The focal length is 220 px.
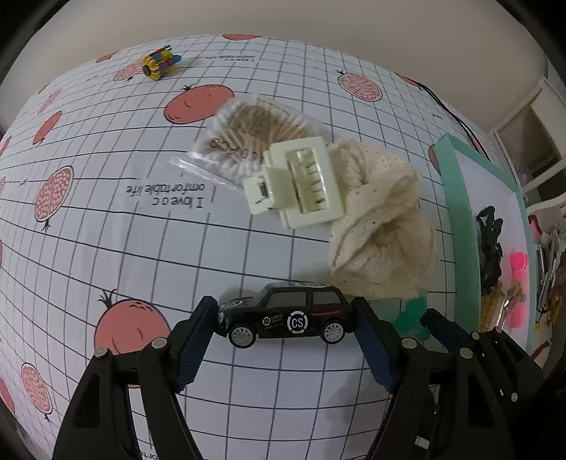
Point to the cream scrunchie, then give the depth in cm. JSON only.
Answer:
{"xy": [382, 241], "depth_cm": 13.1}

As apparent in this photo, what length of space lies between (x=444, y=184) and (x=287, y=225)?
0.628ft

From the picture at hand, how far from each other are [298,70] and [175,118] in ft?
0.52

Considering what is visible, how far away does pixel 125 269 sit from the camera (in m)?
0.12

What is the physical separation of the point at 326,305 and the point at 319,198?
5.9cm

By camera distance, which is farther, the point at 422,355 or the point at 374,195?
the point at 374,195

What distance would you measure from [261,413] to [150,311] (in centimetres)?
9.8

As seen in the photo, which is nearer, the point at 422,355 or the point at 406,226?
the point at 422,355

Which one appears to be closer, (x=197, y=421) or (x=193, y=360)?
(x=193, y=360)

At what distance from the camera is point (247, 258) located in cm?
13.6

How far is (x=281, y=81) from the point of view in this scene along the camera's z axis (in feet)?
0.63

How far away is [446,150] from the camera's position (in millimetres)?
175

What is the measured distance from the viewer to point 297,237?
0.14 m

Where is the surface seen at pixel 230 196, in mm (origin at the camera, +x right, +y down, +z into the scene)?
(-36, -33, 146)

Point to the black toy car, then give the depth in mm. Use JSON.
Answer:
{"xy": [286, 313], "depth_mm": 95}

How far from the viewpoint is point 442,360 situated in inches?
2.38

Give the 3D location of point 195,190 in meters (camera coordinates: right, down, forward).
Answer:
(-0.062, -0.037, 0.143)

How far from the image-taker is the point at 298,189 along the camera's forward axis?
0.12 meters

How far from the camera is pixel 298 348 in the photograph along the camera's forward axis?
0.12m

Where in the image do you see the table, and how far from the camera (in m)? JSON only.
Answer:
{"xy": [106, 247], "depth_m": 0.121}
